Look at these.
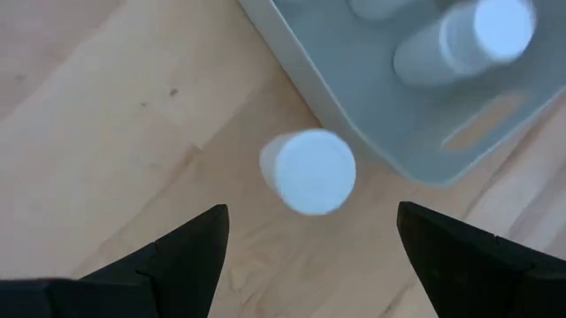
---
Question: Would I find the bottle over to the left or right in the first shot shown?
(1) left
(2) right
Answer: 2

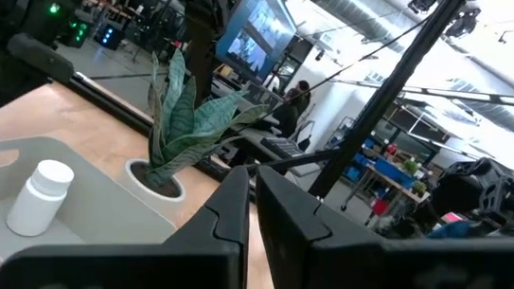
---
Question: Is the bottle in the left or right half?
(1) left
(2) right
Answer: 1

